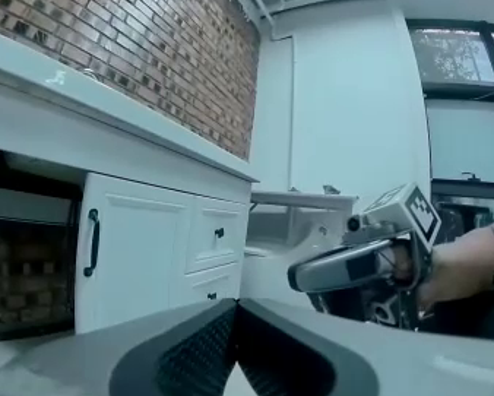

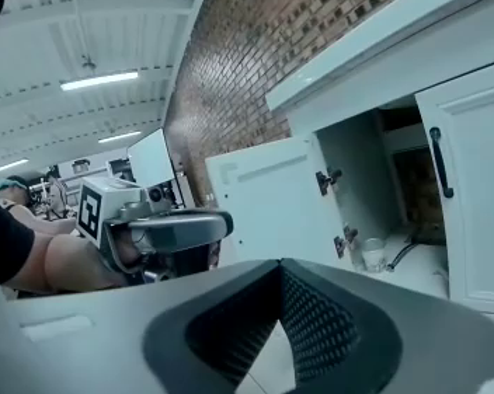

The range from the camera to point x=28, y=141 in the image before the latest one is 235 millimeters.
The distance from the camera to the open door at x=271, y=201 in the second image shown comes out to 453 millimeters.
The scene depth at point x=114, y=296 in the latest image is 64 millimeters.
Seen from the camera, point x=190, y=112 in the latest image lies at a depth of 3132 millimeters.
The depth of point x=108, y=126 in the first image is 358 millimeters.
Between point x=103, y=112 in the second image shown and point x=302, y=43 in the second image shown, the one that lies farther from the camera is point x=103, y=112 in the second image shown.
